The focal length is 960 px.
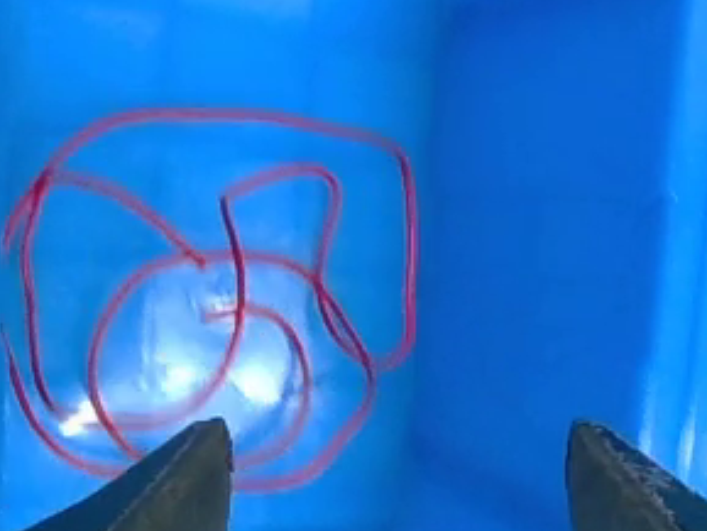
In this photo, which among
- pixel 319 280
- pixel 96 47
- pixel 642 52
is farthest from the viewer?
pixel 319 280

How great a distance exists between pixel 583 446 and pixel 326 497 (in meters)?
0.17

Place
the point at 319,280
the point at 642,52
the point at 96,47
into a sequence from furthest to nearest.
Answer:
the point at 319,280 → the point at 96,47 → the point at 642,52

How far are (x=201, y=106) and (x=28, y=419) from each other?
3.83 inches

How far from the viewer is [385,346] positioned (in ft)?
0.97

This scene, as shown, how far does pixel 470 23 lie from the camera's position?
0.918 ft

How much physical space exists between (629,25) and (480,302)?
0.09 metres

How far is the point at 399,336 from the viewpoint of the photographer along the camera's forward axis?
29.8cm

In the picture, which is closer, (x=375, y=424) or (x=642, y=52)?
(x=642, y=52)

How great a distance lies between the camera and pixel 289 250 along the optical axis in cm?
28.4

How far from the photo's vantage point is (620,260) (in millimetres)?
215

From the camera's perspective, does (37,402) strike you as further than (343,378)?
No

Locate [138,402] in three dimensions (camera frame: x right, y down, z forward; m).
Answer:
(-0.060, 0.039, 0.271)

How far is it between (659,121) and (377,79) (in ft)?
0.34

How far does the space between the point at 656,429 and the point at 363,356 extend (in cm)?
10.9

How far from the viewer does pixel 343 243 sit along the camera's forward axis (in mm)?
289

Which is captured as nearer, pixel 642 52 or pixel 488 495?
pixel 642 52

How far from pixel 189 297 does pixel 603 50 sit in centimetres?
13.0

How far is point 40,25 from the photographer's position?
255mm

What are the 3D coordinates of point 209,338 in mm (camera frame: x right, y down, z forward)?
(-41, 21, 277)

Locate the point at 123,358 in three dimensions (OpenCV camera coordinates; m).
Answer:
(-0.063, 0.026, 0.269)

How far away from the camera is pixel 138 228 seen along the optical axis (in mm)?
268

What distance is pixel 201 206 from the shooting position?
0.898 feet
